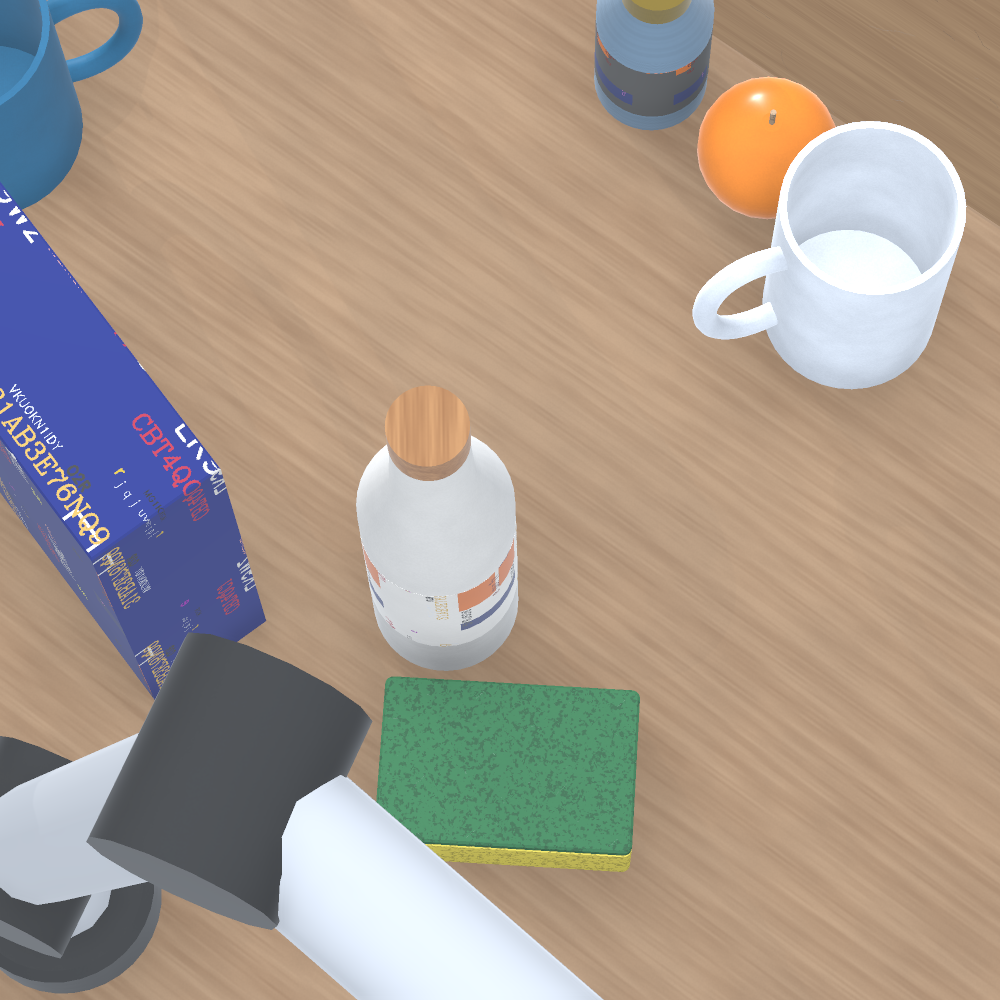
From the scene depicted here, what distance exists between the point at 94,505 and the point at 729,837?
12.76 inches

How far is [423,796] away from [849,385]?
0.845ft

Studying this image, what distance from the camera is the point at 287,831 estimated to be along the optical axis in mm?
947

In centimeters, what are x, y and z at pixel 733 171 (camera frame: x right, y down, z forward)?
(9.7, -13.7, 144.0)

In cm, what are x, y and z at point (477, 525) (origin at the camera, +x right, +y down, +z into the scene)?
(-0.8, 0.9, 127.7)

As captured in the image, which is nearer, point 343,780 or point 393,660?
point 343,780

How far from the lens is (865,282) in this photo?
146.8 cm

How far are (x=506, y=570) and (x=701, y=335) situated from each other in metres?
0.183

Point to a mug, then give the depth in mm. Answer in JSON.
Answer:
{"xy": [858, 235], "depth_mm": 1475}

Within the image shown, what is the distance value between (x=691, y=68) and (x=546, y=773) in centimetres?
30.5

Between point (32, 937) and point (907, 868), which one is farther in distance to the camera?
point (907, 868)

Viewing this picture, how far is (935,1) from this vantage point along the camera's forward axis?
2.113m

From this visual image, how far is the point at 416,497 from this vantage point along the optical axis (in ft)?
4.087

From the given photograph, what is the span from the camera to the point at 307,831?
94.8 centimetres

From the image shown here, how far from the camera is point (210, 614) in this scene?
1.372 metres

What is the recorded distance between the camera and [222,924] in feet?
4.578

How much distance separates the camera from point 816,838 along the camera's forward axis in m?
1.402

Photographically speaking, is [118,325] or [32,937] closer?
[32,937]
